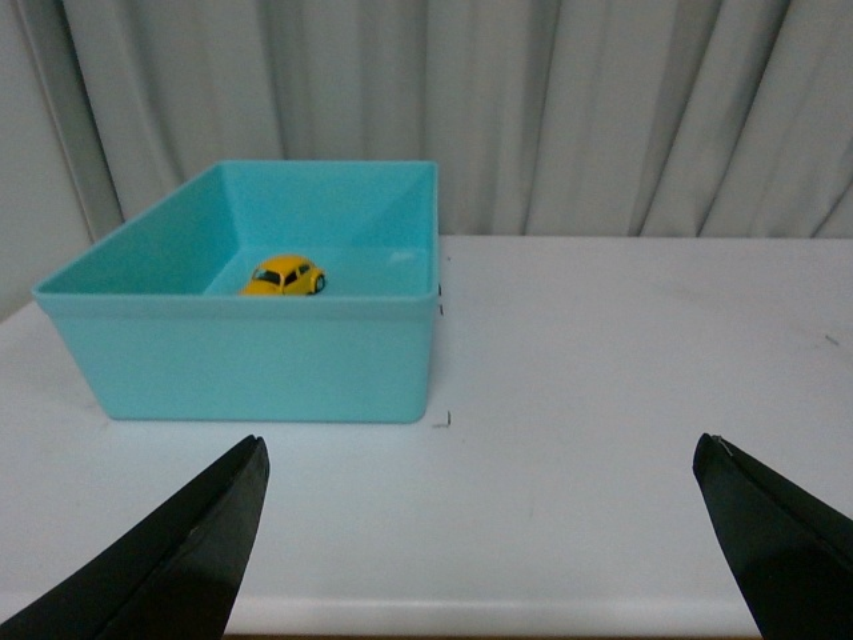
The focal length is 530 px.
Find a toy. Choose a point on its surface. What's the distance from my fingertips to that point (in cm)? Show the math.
Where the fingertips would meet: at (472, 439), depth ≈ 10.2 cm
Toy: at (283, 274), depth ≈ 51.0 cm
Ahead = object depth - fingertip depth = 51.0 - 10.2 = 40.8 cm
Right of the fingertips ≈ -14.6 cm
Down from the fingertips ≈ -7.3 cm
Distance = √(ahead² + right² + down²) = √(40.8² + (-14.6)² + (-7.3)²) = 43.9 cm
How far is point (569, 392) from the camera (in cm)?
42.0
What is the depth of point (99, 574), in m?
0.07
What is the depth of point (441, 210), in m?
0.63
